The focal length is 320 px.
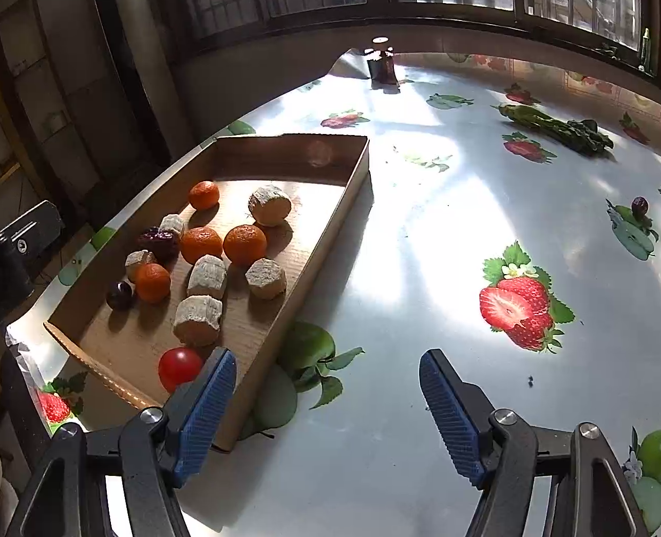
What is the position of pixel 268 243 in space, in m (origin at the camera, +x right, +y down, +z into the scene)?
(-0.051, -0.021, 0.256)

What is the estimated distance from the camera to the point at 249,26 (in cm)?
131.6

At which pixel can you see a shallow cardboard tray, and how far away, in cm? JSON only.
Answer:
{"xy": [279, 151], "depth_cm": 33.9}

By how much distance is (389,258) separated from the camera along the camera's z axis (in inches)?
9.10

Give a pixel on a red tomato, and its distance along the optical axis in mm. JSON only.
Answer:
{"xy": [178, 366], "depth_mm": 159}

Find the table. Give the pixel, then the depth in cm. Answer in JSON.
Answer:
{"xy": [434, 233], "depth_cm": 24.3}

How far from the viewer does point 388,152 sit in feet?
1.124

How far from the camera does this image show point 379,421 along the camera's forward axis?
152 millimetres

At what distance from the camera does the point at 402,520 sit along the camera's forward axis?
113 millimetres

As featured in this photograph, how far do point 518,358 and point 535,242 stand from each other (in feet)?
0.362

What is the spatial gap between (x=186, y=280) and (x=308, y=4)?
170.8cm

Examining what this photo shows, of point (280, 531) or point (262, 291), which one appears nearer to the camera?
point (280, 531)

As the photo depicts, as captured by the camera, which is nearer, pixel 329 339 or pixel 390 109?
pixel 329 339

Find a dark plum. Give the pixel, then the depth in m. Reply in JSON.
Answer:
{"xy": [119, 294], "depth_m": 0.223}

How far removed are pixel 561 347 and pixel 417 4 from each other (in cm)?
144.0

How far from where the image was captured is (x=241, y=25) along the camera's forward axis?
1.345 meters

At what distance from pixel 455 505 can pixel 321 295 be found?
0.157 metres

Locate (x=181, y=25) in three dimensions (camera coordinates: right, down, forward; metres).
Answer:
(-0.951, -1.566, 1.404)

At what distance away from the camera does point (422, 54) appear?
565 millimetres

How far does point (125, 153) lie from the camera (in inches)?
60.64

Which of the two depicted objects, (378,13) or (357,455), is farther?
(378,13)

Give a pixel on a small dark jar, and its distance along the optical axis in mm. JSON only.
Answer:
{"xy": [382, 60], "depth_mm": 541}

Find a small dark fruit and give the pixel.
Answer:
(640, 205)
